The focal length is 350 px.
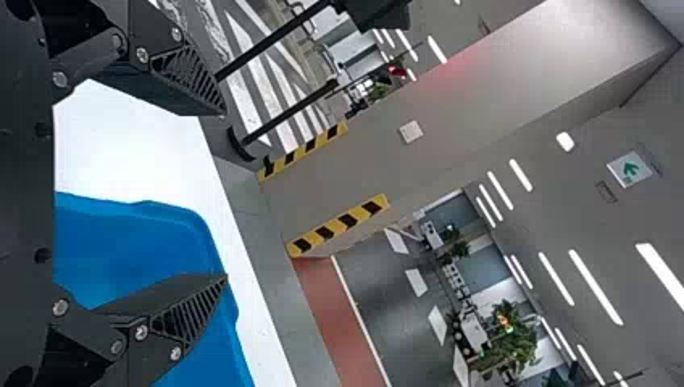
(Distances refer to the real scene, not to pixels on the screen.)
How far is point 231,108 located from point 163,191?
2.709 m

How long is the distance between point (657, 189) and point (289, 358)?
10.385 ft

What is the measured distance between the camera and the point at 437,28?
6084mm

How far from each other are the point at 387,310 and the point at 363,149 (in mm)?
2578

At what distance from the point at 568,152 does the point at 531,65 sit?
7.440 ft

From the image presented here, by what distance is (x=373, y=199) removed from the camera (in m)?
2.377

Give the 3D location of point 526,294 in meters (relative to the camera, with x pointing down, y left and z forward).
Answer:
(3.437, -6.004, 11.670)

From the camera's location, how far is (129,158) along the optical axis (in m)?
0.433

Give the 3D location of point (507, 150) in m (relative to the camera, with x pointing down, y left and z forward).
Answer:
(-0.294, -1.142, 2.494)

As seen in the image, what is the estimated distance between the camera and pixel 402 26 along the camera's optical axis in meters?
2.133

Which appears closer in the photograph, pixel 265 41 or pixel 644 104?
pixel 265 41

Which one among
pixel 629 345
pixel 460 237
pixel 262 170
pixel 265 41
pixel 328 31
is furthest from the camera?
pixel 460 237

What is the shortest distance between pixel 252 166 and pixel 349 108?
6.517 metres

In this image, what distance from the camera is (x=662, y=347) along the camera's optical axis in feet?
14.944

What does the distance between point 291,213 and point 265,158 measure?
0.774m

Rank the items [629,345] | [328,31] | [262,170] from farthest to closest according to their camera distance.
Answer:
[328,31], [629,345], [262,170]

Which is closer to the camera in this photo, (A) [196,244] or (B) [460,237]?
(A) [196,244]

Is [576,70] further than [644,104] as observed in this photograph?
No

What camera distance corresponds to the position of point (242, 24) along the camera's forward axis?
16.113ft

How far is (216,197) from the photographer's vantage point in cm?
57.0

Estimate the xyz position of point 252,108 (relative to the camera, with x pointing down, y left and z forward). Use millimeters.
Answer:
(-819, 935, 3445)

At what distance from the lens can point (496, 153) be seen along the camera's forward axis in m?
2.454

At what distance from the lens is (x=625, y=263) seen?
4.205 m
